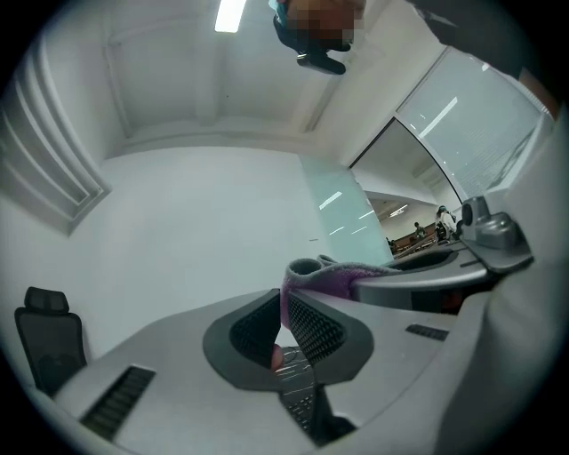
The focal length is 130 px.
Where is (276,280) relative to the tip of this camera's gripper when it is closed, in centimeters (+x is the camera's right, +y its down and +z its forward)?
(-5.3, 31.2, 75.3)

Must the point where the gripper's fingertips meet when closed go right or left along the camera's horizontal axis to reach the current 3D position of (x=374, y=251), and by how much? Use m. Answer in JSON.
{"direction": "right", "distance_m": 0.927}

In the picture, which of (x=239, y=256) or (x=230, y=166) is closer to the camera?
(x=239, y=256)

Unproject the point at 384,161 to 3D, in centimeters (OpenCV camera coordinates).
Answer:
(210.3, -135.8, 225.1)

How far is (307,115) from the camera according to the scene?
5.546ft

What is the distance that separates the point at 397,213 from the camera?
4.08 meters

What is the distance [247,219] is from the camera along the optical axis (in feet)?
3.13

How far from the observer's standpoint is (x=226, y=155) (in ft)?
3.63

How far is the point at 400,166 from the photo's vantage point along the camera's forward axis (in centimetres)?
244.1

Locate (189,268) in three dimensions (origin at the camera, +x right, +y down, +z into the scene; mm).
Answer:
(-577, 263, 708)

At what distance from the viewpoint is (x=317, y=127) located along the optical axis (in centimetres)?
187.5

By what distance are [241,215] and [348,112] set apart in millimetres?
2044

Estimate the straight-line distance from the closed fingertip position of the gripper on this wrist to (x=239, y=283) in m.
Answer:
0.79

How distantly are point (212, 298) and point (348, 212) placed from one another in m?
1.38

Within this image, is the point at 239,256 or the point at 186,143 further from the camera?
the point at 186,143

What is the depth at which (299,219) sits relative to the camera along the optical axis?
3.601 ft

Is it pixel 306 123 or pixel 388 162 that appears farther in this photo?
pixel 388 162

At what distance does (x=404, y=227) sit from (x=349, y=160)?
4.28 metres

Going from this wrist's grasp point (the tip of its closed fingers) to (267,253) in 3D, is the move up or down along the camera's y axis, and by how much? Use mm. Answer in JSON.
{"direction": "down", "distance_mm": 137}

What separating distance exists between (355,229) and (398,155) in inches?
100.03

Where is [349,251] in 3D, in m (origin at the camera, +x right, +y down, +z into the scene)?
(0.596, 0.225, 1.127)

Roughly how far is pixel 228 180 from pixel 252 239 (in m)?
0.53

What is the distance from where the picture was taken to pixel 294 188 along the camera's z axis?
3.963 ft

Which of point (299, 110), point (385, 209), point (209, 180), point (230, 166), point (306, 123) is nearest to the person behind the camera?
point (209, 180)

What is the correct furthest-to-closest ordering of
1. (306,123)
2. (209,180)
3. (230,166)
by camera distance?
1. (306,123)
2. (230,166)
3. (209,180)

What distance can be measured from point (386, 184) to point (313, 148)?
1814 mm

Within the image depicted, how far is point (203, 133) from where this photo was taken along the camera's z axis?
1.22 meters
